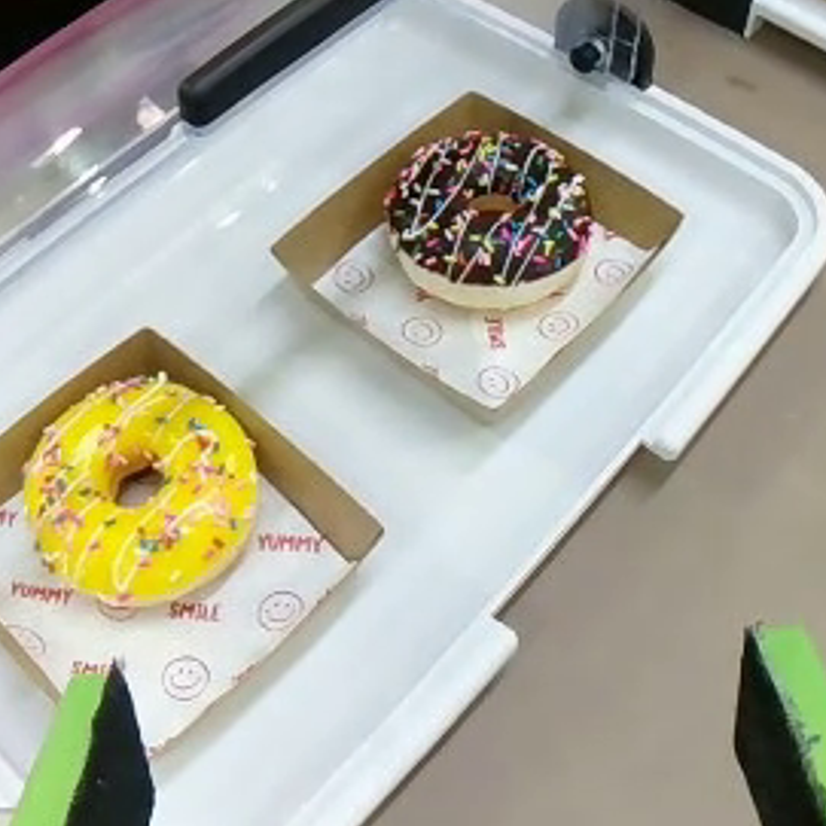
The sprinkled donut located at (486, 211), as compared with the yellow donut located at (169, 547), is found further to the right in the image.
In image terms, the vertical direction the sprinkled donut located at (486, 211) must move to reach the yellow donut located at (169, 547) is down.
